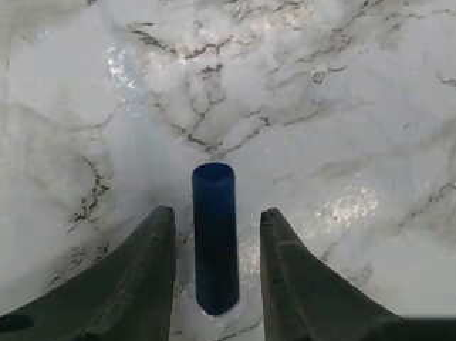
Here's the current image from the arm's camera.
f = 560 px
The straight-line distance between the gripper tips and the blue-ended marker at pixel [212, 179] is 1.2cm.
